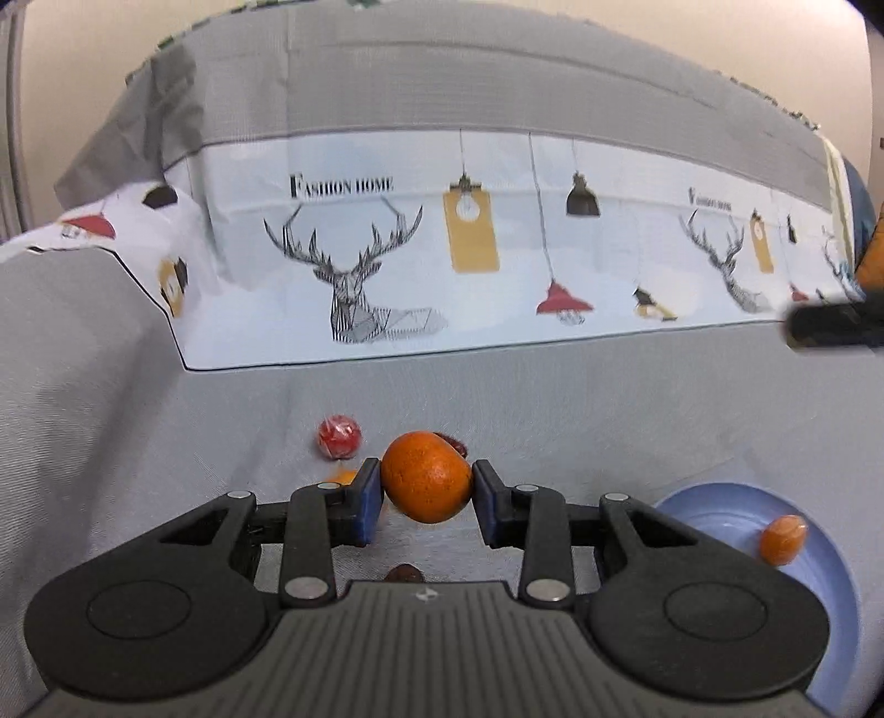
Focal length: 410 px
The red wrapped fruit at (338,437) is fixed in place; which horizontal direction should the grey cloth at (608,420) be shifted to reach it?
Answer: left
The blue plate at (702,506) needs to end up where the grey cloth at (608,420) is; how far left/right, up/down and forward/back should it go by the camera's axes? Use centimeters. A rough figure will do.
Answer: 3 centimeters left, 5 centimeters up, 10 centimeters forward
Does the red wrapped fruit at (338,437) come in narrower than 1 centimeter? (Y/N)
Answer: N
